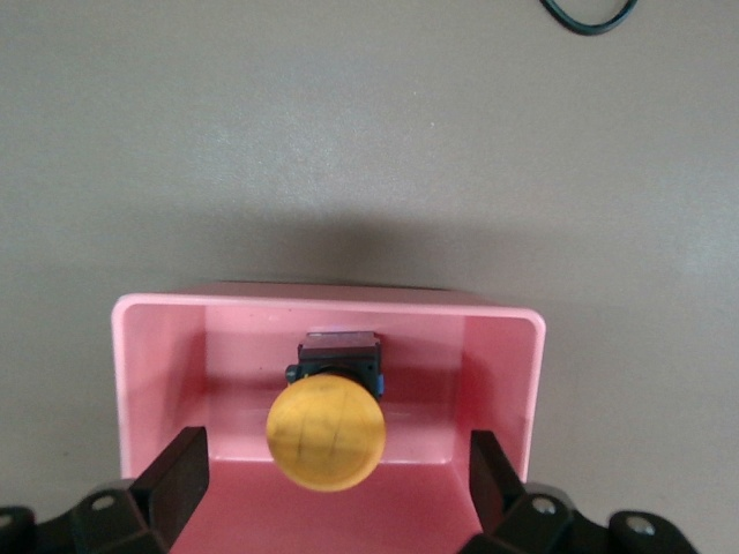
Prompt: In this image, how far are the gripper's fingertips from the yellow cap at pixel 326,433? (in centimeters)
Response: About 2.9 centimeters from the yellow cap at pixel 326,433.

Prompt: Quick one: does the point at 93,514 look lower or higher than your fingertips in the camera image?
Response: The point at 93,514 is lower in the camera image.

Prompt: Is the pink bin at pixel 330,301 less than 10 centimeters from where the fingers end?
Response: Yes

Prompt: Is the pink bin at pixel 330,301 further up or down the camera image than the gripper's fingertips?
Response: The pink bin at pixel 330,301 is further up in the camera image.

